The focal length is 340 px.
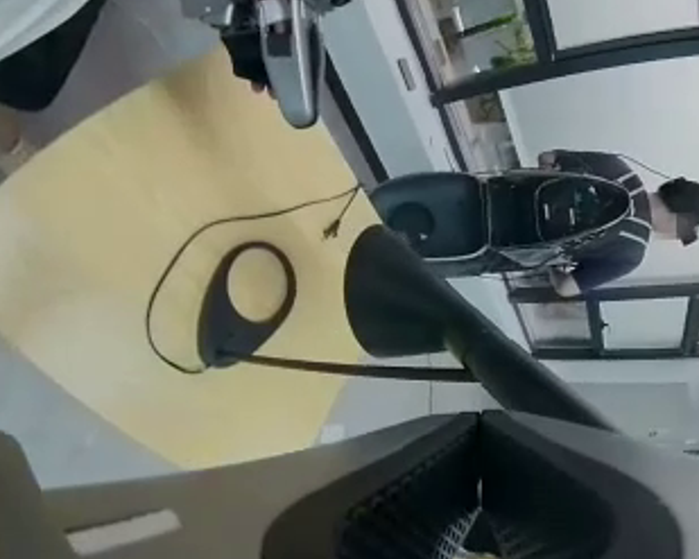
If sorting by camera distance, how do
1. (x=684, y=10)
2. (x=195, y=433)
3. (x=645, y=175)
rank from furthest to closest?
(x=645, y=175) → (x=684, y=10) → (x=195, y=433)

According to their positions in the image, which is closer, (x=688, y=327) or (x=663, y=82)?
(x=663, y=82)

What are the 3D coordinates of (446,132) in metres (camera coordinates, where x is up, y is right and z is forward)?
(0.860, 0.525, 1.823)

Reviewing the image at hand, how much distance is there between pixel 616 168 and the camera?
878mm

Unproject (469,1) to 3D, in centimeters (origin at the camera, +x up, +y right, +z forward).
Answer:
(135.1, 47.3, 127.5)

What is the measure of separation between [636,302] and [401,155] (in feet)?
6.708

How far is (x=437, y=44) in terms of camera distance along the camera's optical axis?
1524 mm

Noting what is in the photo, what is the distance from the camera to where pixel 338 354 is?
722 mm

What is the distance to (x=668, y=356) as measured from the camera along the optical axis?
81.29 inches

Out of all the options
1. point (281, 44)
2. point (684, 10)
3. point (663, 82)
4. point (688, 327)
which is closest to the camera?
point (281, 44)

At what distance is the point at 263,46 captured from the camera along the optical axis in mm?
242

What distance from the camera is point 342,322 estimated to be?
72.9 cm

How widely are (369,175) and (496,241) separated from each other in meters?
1.125

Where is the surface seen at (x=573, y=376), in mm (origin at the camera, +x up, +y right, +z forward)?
(-942, 1924, 2563)

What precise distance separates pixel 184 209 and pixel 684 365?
3.432m

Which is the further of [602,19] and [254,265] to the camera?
[602,19]

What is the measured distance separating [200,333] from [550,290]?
8.164 feet

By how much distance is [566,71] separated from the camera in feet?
3.902

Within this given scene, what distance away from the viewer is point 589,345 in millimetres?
2580

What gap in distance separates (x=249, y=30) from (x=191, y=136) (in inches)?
11.32

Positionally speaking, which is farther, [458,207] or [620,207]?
[458,207]

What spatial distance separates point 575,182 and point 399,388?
1.639 meters

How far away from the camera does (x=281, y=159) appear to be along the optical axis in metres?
0.627
